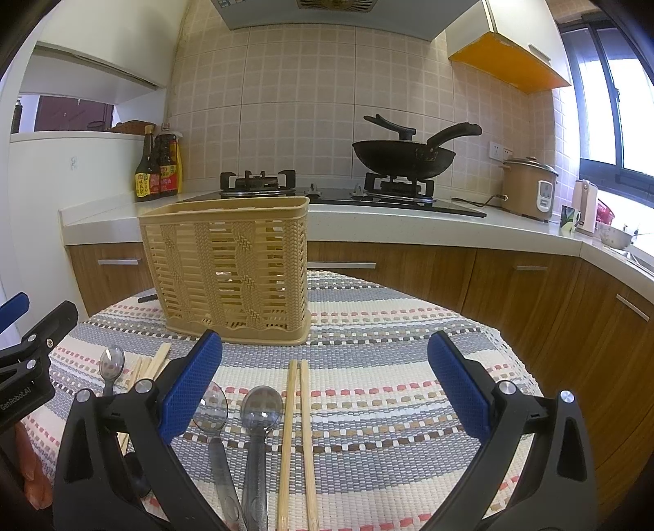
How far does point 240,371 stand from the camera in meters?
0.222

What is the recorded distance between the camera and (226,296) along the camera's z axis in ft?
0.786

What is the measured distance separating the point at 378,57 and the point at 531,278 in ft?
3.257

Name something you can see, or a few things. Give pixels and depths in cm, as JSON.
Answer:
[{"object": "desk", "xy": [408, 326], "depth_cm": 29.2}]

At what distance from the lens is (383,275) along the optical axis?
18.30 inches

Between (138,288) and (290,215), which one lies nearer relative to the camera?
(290,215)

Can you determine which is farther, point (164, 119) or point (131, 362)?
point (164, 119)

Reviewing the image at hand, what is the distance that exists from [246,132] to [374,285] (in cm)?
83.7

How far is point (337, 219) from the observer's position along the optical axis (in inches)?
16.05

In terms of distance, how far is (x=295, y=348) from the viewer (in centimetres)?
25.8

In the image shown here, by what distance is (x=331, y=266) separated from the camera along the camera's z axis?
0.446 meters

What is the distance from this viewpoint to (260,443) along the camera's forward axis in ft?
0.496

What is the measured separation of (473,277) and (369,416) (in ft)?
1.427

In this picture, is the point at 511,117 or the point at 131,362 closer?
the point at 131,362

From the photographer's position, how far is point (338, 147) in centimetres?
91.3

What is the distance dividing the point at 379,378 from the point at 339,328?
0.289 feet

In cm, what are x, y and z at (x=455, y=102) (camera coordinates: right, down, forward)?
(57.5, -72.8, 84.0)

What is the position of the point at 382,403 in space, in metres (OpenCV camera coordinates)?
(0.049, 0.119, 0.190)
